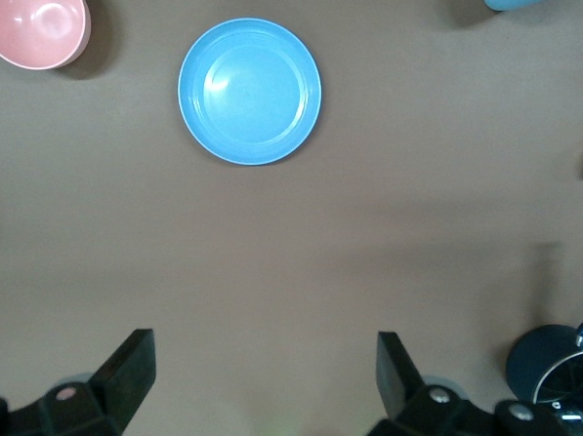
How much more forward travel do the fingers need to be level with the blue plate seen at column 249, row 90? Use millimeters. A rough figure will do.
The forward offset of the blue plate seen at column 249, row 90 from the gripper's fingertips along the tool axis is 400 mm.

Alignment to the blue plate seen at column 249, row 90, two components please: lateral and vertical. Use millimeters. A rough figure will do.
The in-plane displacement between the gripper axis and the blue plate seen at column 249, row 90 amounts to 50 mm to the left and 177 mm up.

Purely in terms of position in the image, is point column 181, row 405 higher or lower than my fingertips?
Point column 181, row 405 is lower in the image.

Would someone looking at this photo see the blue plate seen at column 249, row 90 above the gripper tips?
Yes.

